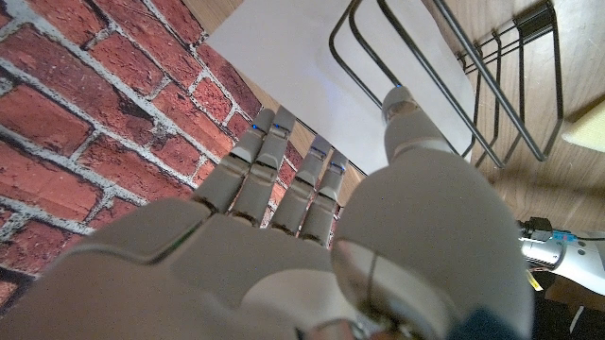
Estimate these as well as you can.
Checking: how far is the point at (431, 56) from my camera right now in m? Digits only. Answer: 0.233
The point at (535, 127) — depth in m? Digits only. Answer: 0.328
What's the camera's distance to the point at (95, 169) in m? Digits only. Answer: 0.333
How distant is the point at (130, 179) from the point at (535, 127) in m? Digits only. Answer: 0.665
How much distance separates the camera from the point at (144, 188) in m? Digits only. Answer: 0.381
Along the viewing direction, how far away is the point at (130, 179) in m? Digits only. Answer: 0.366
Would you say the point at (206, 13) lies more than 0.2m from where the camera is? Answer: Yes
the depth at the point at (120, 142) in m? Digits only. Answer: 0.360
